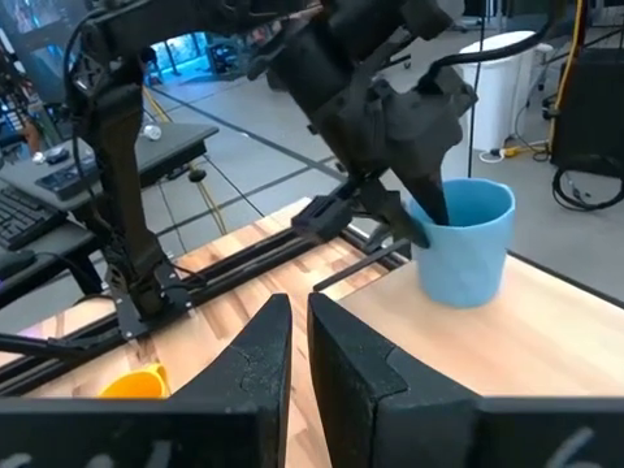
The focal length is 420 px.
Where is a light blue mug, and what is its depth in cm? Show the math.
Pixel: (460, 265)
Opposite edges: (461, 180), (461, 307)
Size in pixels = 307 - 180 = 127 px
Real size: about 12.2 cm
Depth = focal length * real size / size in pixels = 420 * 12.2 / 127 = 40.3 cm
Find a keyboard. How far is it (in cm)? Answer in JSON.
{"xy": [12, 216], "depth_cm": 108.1}
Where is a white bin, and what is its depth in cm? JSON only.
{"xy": [506, 72], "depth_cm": 239.1}
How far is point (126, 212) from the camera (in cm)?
58.1
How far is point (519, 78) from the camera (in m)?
2.504
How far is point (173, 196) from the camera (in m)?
3.295
